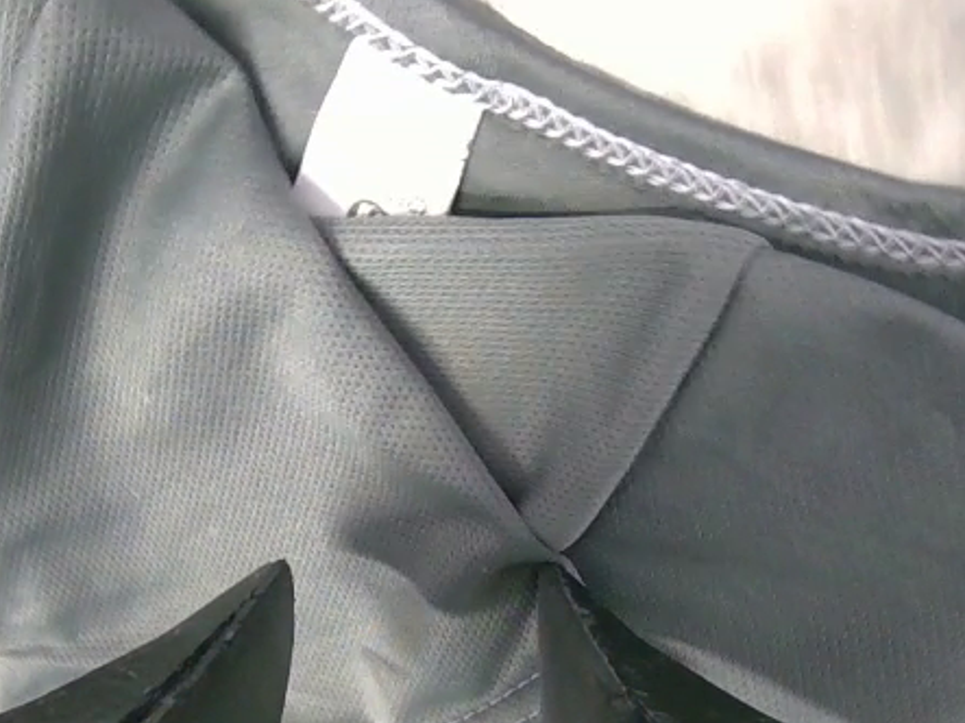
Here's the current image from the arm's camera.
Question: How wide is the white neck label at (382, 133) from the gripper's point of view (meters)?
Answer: About 0.023 m.

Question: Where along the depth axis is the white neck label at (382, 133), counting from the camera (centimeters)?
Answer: About 12.4 cm.

